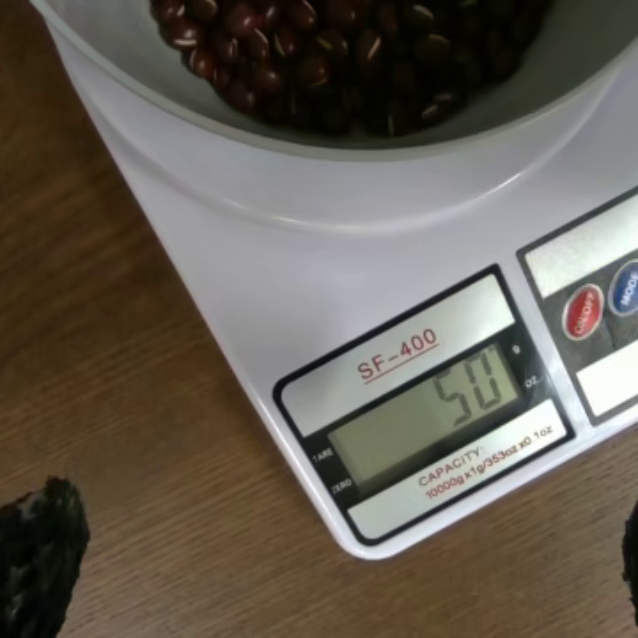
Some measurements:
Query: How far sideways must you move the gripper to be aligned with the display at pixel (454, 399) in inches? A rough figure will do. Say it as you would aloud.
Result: One inch to the right.
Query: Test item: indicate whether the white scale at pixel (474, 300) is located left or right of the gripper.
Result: Right.
